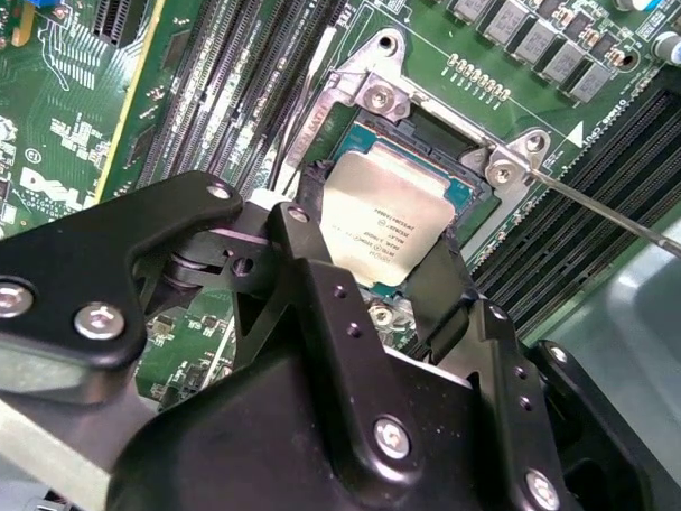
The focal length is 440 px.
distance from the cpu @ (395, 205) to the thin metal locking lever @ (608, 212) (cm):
6
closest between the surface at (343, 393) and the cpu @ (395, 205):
surface at (343, 393)
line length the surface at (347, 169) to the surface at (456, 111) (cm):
4
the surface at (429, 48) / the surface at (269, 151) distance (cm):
6
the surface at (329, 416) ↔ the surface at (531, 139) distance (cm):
11
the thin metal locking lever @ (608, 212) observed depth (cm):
11
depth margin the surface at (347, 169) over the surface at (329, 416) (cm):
7
